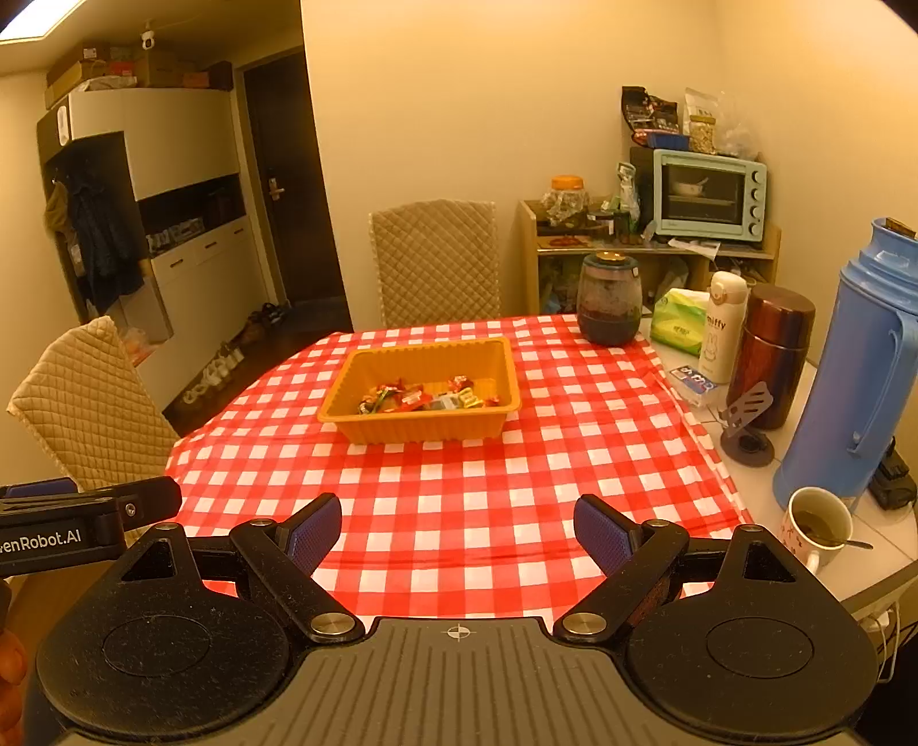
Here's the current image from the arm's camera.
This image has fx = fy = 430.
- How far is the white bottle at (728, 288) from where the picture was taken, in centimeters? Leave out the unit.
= 56.5
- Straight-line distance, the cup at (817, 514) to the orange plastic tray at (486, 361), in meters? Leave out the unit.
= 0.559
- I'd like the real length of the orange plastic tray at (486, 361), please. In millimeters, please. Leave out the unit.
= 280
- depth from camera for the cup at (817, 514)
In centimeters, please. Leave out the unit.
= 34.7
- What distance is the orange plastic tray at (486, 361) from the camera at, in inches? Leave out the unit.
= 28.6
